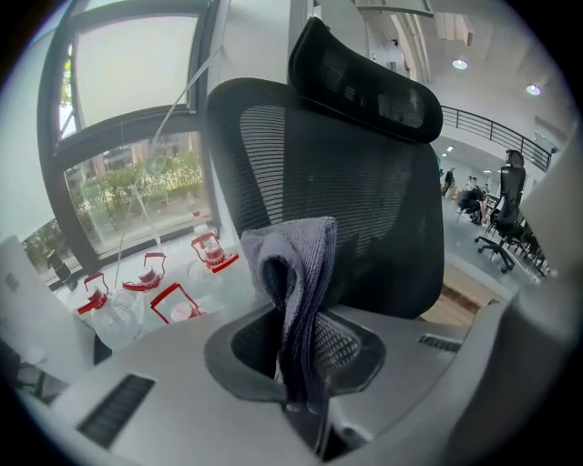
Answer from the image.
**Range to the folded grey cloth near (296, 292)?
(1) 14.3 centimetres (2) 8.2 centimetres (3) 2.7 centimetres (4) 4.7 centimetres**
2

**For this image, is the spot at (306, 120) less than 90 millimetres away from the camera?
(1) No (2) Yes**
1

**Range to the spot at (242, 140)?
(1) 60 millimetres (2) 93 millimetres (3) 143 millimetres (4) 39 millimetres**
3

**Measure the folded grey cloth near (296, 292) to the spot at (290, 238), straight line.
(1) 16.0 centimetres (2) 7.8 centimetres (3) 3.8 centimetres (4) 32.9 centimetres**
3

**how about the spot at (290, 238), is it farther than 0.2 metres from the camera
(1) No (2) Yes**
1

